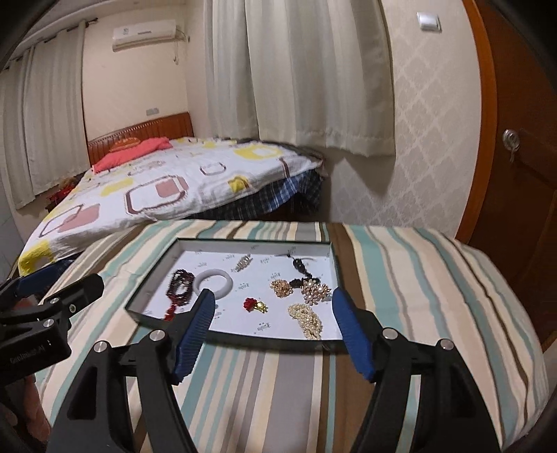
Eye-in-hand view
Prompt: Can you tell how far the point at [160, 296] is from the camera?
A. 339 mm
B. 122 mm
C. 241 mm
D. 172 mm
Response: A. 339 mm

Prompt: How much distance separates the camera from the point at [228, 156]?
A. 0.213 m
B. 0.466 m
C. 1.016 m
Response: C. 1.016 m

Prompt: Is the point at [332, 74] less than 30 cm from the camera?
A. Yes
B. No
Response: B. No

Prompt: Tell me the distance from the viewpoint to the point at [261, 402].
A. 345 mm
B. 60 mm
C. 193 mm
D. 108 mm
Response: C. 193 mm

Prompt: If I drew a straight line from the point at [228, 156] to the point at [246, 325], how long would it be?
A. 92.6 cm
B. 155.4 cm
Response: A. 92.6 cm

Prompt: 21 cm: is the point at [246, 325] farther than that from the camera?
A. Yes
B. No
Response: A. Yes

